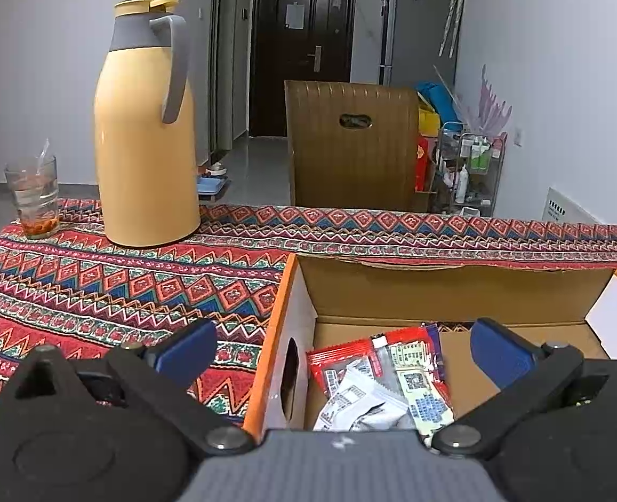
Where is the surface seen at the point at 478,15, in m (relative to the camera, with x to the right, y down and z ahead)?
(1.082, -1.529, 2.093)

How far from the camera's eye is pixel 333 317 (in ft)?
1.179

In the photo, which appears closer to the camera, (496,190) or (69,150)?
(496,190)

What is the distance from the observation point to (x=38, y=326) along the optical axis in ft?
1.062

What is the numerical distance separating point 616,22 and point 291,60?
156.12 inches

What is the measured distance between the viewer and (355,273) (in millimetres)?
338

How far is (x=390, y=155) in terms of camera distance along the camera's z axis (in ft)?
3.600

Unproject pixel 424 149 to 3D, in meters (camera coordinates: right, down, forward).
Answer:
(0.553, -0.487, 1.817)

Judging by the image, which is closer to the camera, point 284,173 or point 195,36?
point 195,36

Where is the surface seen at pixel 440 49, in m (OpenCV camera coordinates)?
(0.963, -1.491, 2.570)

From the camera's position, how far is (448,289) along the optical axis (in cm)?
33.7

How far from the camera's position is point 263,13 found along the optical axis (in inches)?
159.48

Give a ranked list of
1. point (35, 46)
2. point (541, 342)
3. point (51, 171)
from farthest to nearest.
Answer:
point (35, 46) → point (51, 171) → point (541, 342)

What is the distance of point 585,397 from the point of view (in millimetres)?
78

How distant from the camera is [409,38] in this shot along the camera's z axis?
8.363ft

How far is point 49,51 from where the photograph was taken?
224.4 cm

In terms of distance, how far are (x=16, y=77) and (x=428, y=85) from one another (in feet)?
10.476

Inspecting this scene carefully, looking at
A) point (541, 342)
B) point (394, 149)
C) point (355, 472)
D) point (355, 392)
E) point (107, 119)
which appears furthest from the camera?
point (394, 149)

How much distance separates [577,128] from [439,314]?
4.196 ft

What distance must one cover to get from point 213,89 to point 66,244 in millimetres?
3288

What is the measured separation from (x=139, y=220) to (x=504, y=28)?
2122mm

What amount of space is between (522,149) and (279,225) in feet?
5.080

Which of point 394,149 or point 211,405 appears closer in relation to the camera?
point 211,405
